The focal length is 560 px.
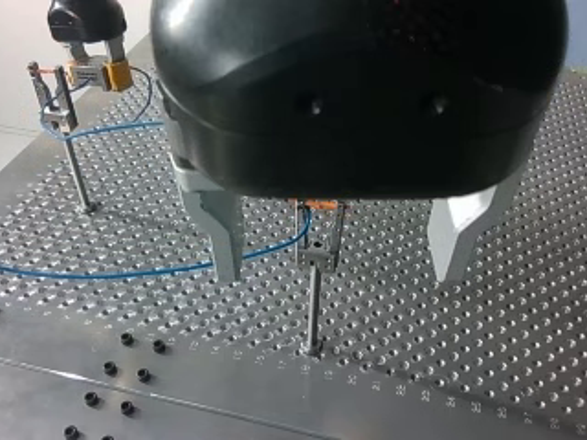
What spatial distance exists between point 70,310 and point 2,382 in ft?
0.270

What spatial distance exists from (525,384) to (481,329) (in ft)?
0.200

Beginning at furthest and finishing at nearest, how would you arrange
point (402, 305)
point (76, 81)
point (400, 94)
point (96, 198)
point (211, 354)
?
point (96, 198) → point (76, 81) → point (402, 305) → point (211, 354) → point (400, 94)

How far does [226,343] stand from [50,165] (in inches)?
13.80

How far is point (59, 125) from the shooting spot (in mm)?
544

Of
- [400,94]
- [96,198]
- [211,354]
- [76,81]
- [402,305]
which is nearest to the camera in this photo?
[400,94]

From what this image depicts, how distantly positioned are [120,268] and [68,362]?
112mm

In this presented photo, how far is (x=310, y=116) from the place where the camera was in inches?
3.21

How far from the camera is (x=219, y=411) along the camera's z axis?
17.19 inches

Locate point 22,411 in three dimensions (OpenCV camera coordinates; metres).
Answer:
(-0.210, 0.149, 0.433)

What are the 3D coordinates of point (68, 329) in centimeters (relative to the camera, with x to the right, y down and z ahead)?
(-19.9, 9.7, 49.5)

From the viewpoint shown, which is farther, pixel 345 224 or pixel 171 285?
pixel 345 224

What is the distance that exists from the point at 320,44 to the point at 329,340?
0.438 metres

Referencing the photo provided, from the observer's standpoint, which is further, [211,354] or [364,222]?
[364,222]

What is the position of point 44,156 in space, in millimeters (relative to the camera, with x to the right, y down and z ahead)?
(-307, -78, 694)

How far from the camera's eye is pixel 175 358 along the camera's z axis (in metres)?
0.474

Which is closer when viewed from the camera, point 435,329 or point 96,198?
point 435,329

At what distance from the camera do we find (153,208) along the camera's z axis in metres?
0.624

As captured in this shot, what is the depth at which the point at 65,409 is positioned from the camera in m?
0.435

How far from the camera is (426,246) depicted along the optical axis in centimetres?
58.5

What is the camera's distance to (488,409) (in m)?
0.442

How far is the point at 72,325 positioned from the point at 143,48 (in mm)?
575

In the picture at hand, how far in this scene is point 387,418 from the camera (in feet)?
1.427
